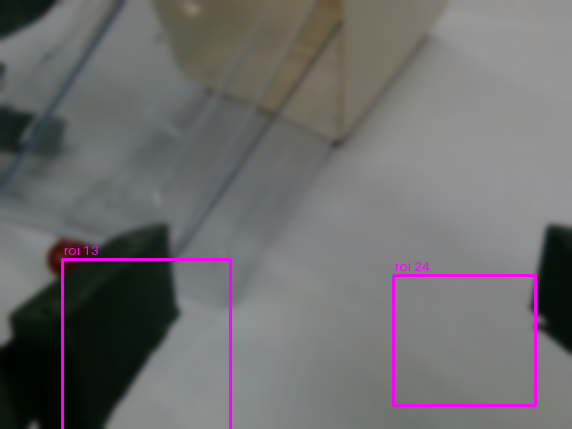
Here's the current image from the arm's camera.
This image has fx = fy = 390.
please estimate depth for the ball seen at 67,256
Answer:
170 mm
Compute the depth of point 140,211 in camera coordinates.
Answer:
224 mm
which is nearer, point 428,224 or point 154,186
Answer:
Point 428,224
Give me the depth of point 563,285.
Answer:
76 mm
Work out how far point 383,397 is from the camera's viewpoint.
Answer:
150 mm
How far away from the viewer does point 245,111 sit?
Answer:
260 mm
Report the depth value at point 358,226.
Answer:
199 mm
